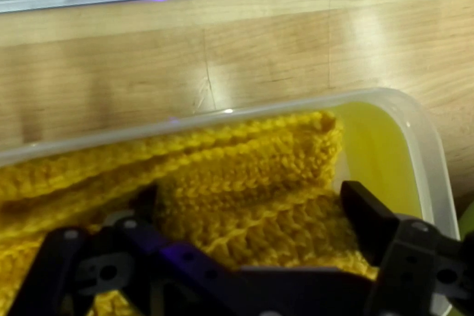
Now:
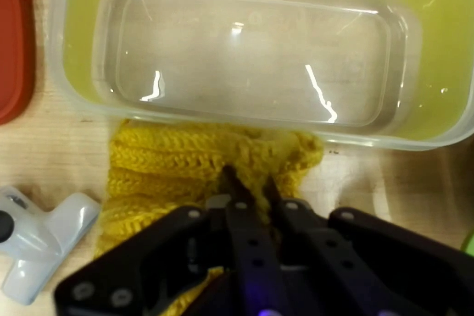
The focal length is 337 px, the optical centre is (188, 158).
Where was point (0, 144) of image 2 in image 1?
out of view
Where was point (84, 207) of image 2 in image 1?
out of view
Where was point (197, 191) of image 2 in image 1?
moved
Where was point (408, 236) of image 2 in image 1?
on the gripper
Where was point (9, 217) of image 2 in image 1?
out of view
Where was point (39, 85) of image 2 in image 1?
out of view
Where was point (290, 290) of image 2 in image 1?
on the gripper
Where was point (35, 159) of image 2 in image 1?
out of view
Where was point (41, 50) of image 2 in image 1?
out of view
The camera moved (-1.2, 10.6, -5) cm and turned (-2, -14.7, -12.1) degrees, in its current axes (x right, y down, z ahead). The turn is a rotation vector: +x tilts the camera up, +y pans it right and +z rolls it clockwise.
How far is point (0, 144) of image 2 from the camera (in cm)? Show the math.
In image 1: out of view, so can't triangulate
Depth ≈ 26.0 cm
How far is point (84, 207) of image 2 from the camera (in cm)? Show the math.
In image 1: out of view, so can't triangulate
Depth ≈ 24.0 cm
